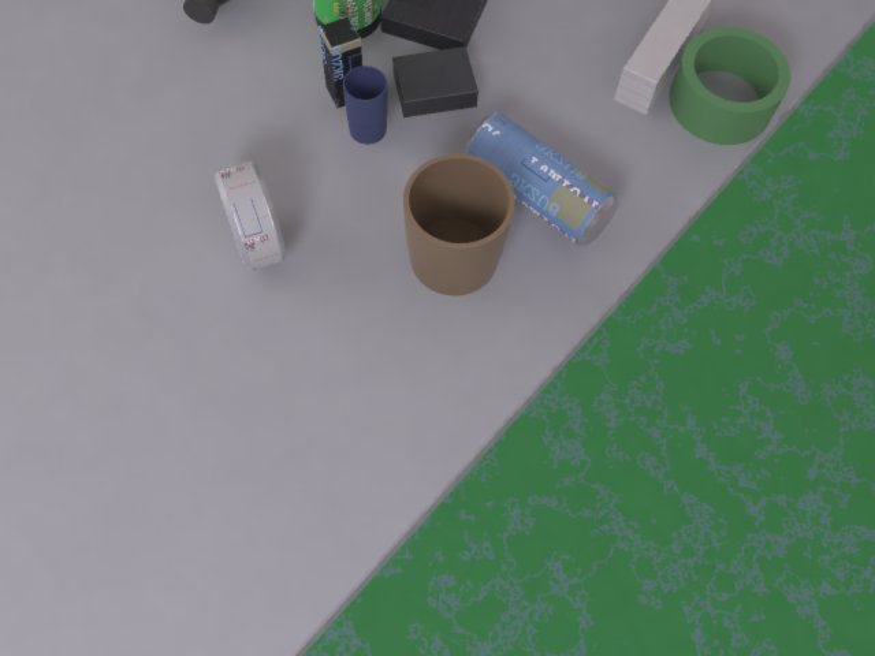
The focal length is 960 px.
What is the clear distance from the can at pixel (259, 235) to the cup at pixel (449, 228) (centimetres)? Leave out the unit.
9.7
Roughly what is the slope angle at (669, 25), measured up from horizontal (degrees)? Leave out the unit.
0
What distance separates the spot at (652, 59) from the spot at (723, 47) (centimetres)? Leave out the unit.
7.8
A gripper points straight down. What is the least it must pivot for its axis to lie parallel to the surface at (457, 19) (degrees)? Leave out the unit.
90
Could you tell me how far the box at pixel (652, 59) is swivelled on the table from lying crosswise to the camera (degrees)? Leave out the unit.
59
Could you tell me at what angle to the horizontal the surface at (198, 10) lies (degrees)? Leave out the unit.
89
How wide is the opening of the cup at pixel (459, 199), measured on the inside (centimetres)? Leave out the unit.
7.8
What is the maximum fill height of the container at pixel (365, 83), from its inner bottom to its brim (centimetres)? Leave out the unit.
5.8
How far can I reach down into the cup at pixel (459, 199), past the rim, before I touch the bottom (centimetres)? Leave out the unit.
8.3
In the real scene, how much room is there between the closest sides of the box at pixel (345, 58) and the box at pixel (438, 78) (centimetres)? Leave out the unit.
3.1
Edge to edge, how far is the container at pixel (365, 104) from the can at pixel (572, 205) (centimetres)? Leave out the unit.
7.8
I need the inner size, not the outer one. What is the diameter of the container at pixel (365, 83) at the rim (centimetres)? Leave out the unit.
3.5
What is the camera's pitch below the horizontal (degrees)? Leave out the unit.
65
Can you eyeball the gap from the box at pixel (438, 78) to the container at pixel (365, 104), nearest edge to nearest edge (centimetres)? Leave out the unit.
1.7
